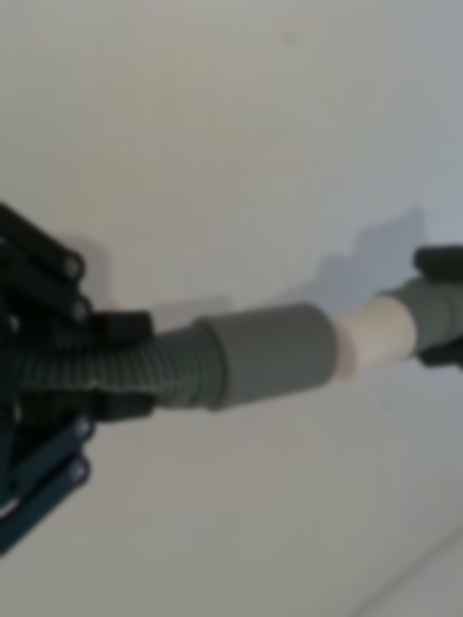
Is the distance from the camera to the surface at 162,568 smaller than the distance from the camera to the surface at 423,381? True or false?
true
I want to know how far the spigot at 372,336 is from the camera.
0.217 m
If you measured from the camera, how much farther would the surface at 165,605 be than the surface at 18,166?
0.140 m
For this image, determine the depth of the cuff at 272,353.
0.188 m
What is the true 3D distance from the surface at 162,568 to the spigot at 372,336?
0.216 m
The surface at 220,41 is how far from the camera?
0.268 m
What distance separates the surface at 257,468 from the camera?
0.384 m
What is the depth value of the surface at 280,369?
0.189 m
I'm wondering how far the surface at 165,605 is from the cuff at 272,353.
0.250 m
